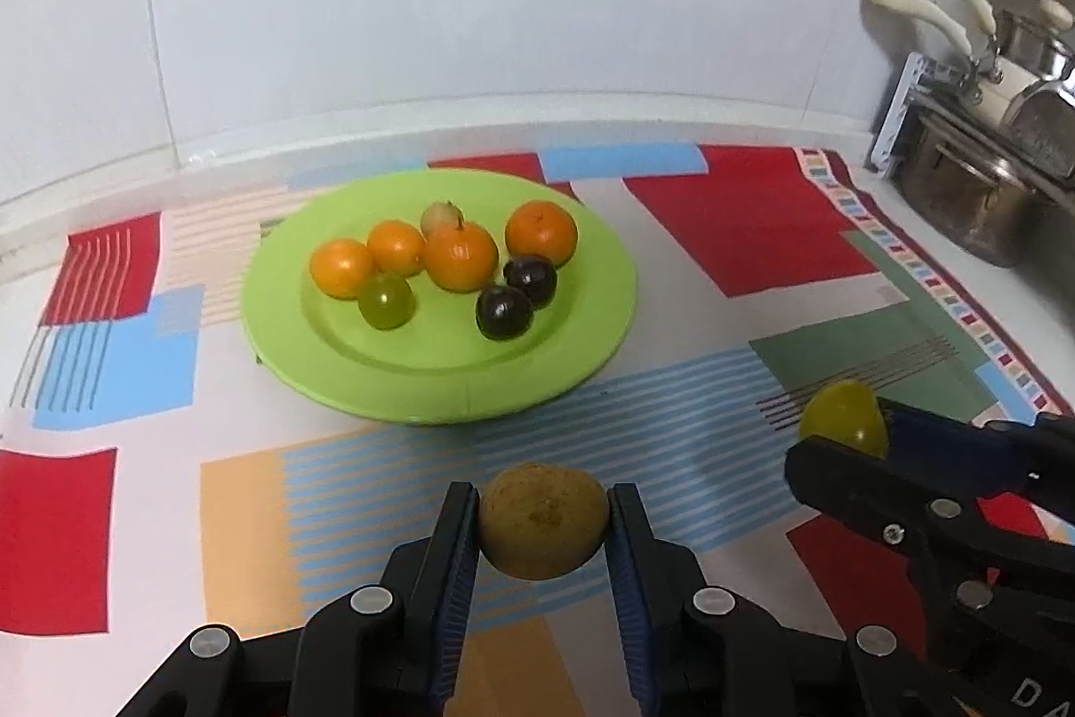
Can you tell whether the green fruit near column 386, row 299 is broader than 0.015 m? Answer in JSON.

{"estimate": true}

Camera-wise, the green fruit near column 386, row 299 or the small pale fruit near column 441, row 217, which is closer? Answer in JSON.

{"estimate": "green fruit"}

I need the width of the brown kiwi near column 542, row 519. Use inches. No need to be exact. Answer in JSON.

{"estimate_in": 1}

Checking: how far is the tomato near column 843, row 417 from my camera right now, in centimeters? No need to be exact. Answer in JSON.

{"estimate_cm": 13}

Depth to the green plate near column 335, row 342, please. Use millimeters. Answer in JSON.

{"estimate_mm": 259}

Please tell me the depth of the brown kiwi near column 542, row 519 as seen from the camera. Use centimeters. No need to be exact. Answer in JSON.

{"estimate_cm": 10}

